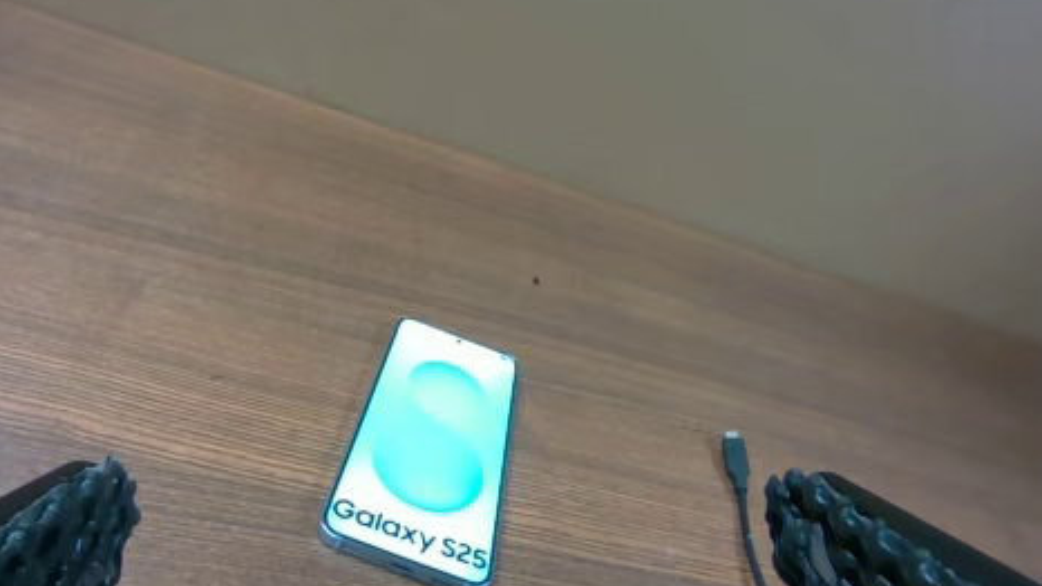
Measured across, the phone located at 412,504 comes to 2.7 in.
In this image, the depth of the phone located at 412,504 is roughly 11.5 in.
